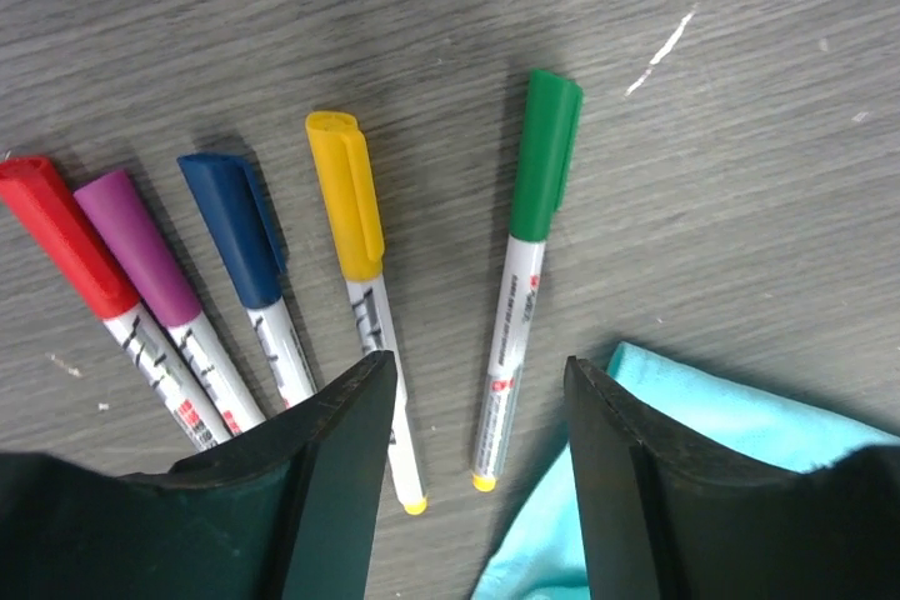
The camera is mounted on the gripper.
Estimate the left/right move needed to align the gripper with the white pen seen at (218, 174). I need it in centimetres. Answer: For the white pen seen at (218, 174): 5.9 cm to the left.
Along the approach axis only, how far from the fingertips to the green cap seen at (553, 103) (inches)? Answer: Roughly 1.2 in.
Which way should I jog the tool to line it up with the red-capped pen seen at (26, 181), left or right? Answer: Easy: left.
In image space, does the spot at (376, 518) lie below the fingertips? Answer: Yes.
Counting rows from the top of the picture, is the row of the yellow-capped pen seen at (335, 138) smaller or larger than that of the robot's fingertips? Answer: The row number is smaller for the yellow-capped pen seen at (335, 138).
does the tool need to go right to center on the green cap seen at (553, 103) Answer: Yes.
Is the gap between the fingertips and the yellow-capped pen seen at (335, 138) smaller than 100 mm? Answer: Yes.
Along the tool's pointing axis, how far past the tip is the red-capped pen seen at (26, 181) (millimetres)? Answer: Around 15 mm forward.
